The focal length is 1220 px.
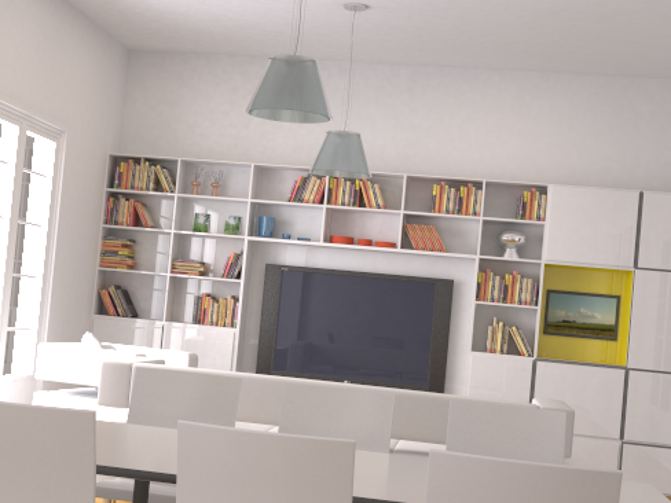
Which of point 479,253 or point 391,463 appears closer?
point 391,463

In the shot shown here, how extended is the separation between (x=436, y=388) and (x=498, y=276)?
110 centimetres

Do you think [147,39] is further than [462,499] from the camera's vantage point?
Yes

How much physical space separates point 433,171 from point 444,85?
2.51 feet

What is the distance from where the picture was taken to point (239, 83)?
11156mm

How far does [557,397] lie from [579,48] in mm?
2860

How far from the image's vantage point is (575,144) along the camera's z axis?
10.8 meters

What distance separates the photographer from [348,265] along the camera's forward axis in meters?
10.9

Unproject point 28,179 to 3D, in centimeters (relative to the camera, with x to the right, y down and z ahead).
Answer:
(-233, -55, 912)

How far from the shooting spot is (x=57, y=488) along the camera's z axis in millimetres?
3275

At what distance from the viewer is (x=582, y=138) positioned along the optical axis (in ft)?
35.4

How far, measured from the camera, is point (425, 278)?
10.7 m

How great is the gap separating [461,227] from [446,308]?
725mm

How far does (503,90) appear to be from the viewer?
429 inches

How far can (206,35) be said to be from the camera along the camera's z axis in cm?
1039

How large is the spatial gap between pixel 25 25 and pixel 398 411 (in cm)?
413

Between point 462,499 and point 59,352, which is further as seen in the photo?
point 59,352

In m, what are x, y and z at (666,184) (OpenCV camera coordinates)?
(2.81, -0.57, 10.69)

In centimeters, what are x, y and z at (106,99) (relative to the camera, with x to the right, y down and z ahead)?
(-203, -135, 1071)

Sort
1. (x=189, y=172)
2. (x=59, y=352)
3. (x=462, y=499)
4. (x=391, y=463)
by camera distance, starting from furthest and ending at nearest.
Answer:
(x=189, y=172) → (x=59, y=352) → (x=391, y=463) → (x=462, y=499)

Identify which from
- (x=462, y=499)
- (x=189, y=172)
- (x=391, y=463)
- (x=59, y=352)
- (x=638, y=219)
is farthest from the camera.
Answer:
(x=189, y=172)

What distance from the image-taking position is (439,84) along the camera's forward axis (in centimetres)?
1096

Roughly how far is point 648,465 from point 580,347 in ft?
3.66
